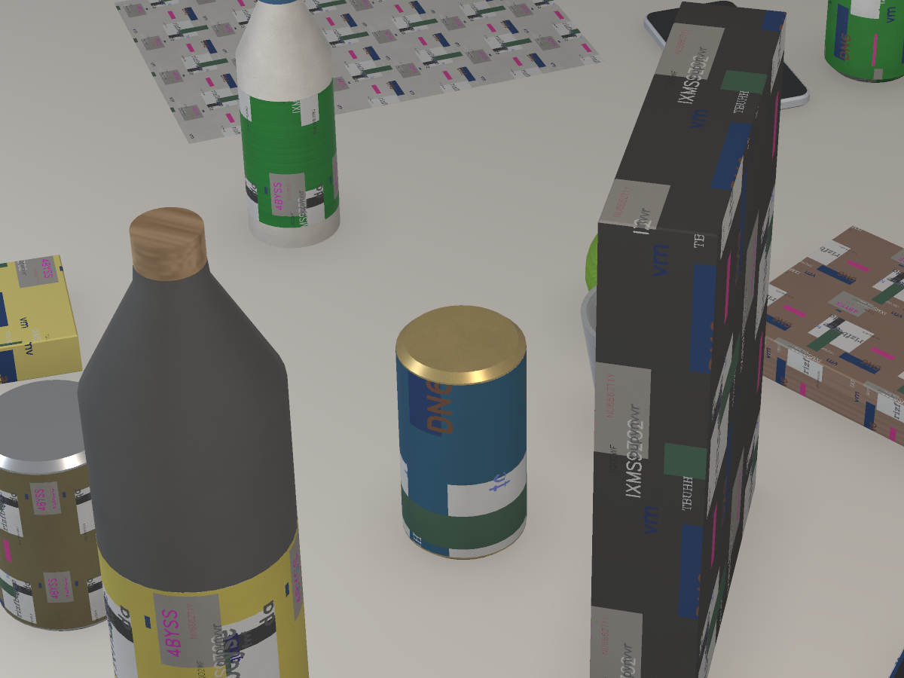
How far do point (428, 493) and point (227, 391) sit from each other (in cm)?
28.5

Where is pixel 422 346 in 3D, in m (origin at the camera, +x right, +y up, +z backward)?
(-0.015, -0.004, -1.260)

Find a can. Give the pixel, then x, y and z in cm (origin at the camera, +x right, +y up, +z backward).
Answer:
(462, 431), at (0.5, -4.6, -125.8)

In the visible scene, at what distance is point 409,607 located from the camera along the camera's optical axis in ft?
4.21

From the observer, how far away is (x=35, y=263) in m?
1.50

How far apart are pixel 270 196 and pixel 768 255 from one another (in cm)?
39.1

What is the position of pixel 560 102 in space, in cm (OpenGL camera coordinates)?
(7.3, 16.0, -169.3)

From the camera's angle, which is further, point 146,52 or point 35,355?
point 146,52

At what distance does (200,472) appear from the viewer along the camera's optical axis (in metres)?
1.03

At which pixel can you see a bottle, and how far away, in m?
[192,473], 1.026 m

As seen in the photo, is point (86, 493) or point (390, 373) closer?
point (86, 493)

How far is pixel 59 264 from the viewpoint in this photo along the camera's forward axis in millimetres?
1498

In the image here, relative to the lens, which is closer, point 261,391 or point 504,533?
point 261,391

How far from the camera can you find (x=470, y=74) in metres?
1.72

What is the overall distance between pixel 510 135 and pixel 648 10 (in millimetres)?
198

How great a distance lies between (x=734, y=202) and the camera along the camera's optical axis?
107.5 centimetres

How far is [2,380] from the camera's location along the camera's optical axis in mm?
1444

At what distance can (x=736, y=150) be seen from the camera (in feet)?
3.57

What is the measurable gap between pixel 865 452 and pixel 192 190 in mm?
483
